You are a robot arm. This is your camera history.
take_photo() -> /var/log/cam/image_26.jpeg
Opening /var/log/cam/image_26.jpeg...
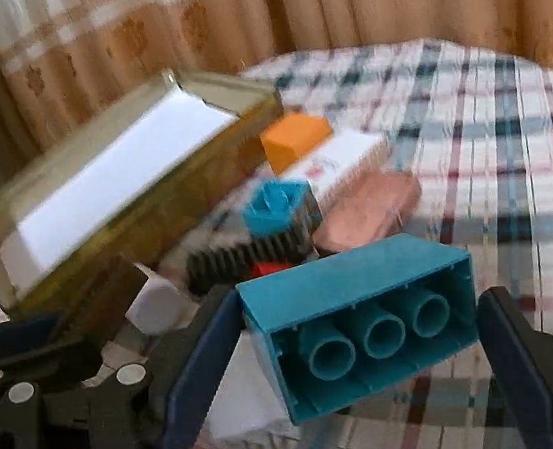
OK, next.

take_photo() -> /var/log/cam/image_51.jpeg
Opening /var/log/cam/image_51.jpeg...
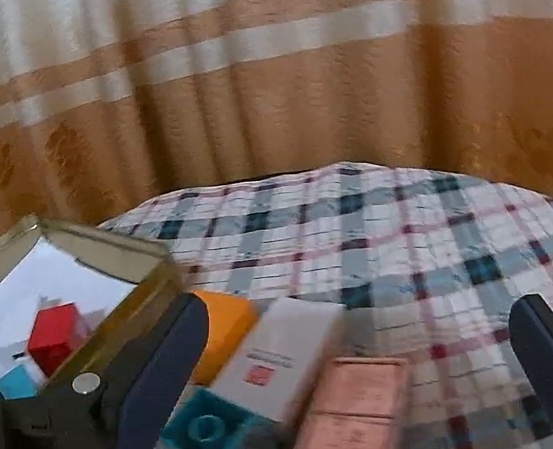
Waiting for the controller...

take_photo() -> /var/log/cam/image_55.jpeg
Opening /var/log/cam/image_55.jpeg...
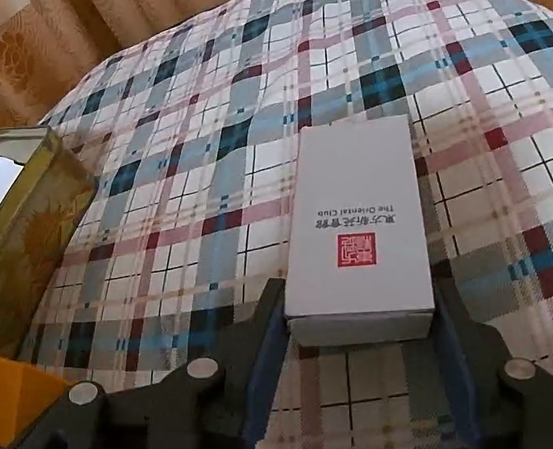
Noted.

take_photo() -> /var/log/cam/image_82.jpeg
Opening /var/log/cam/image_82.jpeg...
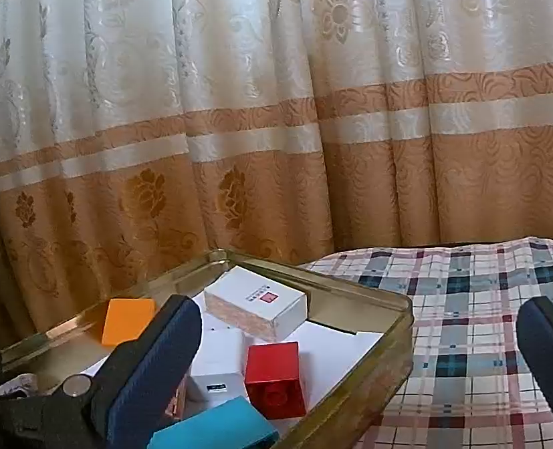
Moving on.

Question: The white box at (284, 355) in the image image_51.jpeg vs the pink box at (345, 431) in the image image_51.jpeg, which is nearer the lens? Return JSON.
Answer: {"estimate": "pink box"}

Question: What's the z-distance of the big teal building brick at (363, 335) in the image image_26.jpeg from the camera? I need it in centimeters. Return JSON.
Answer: {"estimate_cm": 10.1}

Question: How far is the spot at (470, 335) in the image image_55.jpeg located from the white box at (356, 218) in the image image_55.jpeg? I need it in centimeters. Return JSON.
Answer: {"estimate_cm": 4.6}

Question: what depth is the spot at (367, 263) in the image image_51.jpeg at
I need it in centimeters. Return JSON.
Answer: {"estimate_cm": 27.1}

